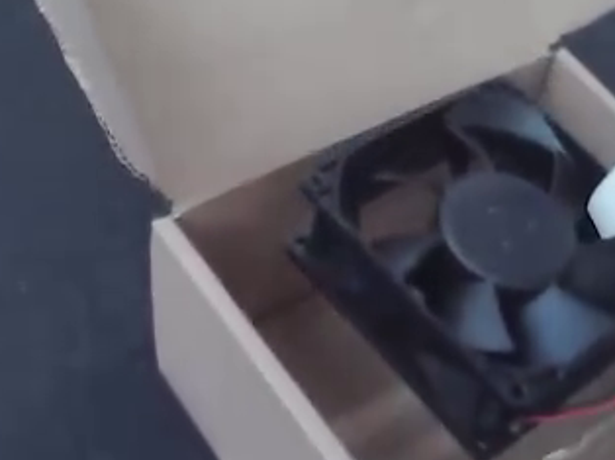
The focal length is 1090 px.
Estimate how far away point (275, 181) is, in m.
0.325
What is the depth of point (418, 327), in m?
0.313
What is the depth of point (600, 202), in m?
0.312
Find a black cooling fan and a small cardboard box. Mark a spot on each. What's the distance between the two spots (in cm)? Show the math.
Black cooling fan: pixel (453, 241), depth ≈ 31.2 cm
Small cardboard box: pixel (257, 0), depth ≈ 32.0 cm
Gap in the image plane ≈ 9.4 cm
Depth gap = 32.0 − 31.2 = 0.8 cm
Straight-line distance = √(gap in the image plane² + depth gap²) = √(9.4² + 0.8²) = 9.4 cm
